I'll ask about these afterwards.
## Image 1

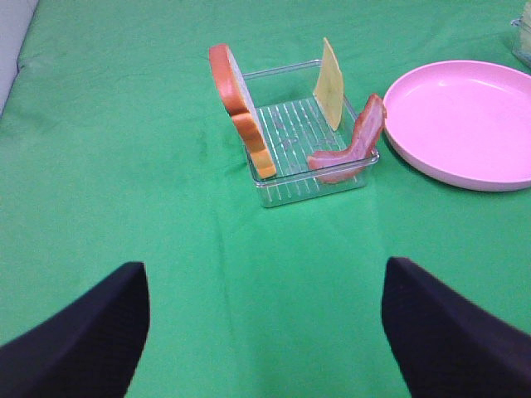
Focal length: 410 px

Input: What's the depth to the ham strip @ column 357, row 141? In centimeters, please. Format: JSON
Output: {"value_cm": 45.0}
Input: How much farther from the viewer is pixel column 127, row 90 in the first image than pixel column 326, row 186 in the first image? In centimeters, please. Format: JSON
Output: {"value_cm": 16.2}
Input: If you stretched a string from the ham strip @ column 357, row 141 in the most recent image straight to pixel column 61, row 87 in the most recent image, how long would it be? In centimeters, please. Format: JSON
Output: {"value_cm": 45.7}
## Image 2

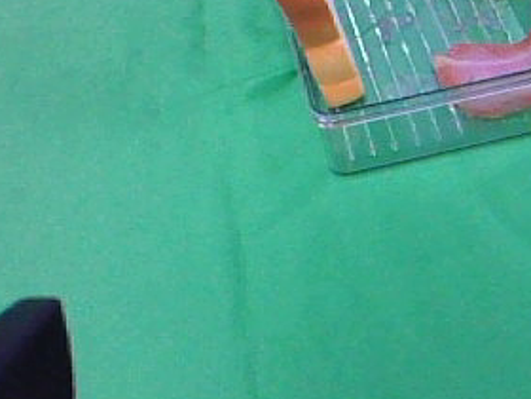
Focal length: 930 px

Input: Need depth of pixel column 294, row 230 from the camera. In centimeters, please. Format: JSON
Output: {"value_cm": 43.0}
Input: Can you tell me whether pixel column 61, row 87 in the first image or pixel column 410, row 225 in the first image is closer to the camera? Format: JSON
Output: {"value": "pixel column 410, row 225 in the first image"}
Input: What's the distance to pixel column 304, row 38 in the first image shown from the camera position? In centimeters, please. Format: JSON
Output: {"value_cm": 66.4}
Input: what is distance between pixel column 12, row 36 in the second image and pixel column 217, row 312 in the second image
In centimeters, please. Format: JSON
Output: {"value_cm": 22.1}
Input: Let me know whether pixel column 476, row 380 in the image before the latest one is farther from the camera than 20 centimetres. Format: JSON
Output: {"value": false}
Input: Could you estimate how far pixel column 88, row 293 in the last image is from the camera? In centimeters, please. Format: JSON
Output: {"value_cm": 42.7}
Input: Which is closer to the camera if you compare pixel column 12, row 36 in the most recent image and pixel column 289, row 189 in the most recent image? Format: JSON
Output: {"value": "pixel column 289, row 189 in the most recent image"}
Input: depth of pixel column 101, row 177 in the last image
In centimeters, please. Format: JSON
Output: {"value_cm": 46.4}
